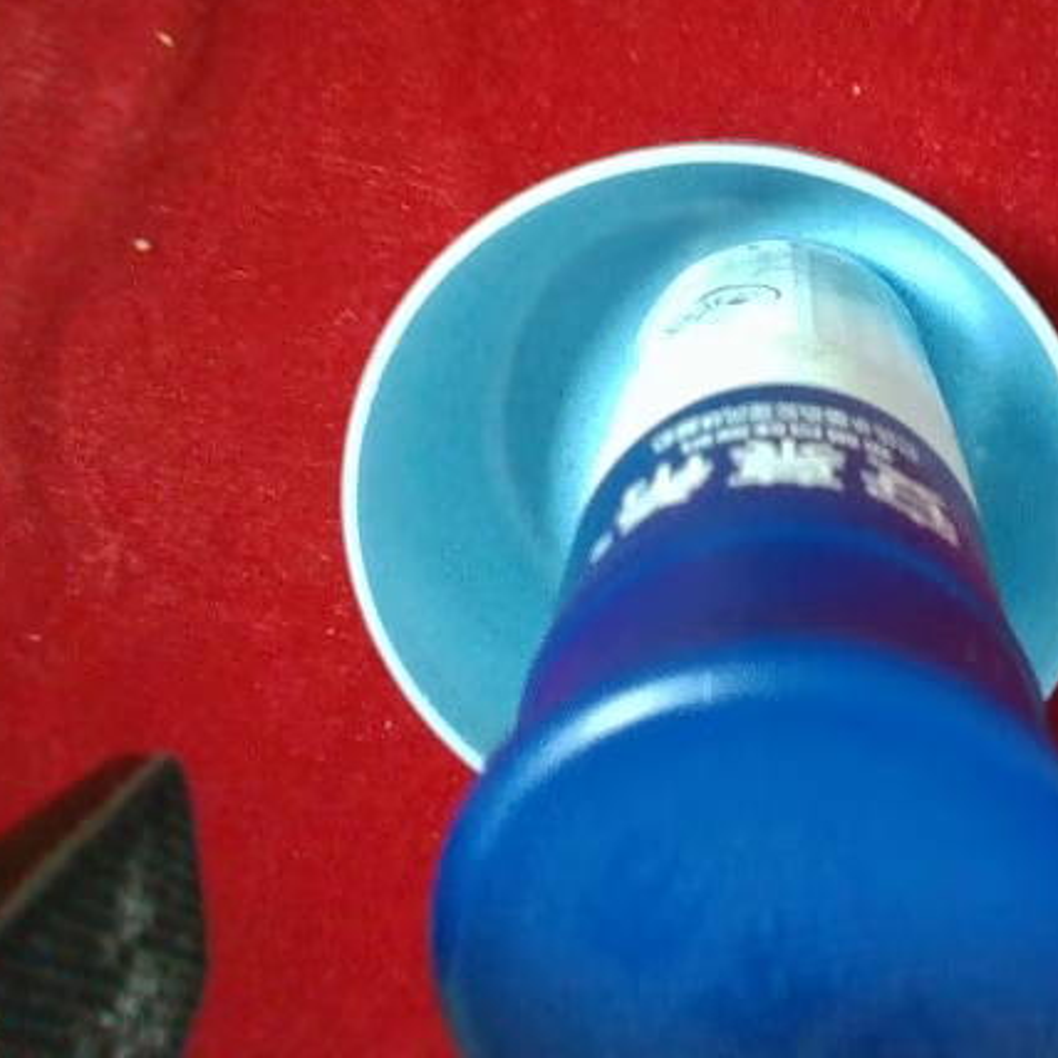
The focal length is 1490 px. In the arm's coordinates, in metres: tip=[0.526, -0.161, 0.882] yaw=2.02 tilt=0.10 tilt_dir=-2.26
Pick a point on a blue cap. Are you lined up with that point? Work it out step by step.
Blue cap: pixel (776, 846)
Where the gripper would land: (771, 855)
Error right in the image ~ 0.000 m
Error up in the image ~ 0.011 m
Image right, in the arm's axes = (cos(yaw), sin(yaw)) = (cos(2.02), sin(2.02)) = (-0.434, 0.901)
Image up, in the arm's axes = (-sin(yaw), cos(yaw)) = (-0.901, -0.434)
Move = error right * image right + error up * image up = 0.000 * (-0.434, 0.901) + 0.011 * (-0.901, -0.434) = (-0.010, -0.005) m
New position = tip + move = (0.526, -0.161) + (-0.010, -0.005) = (0.516, -0.166) m
Distance to move = sqrt((-0.010)**2 + (-0.005)**2) = 0.011 m
Lined up (within 0.02 m)? 0.011 < 0.02, so yes
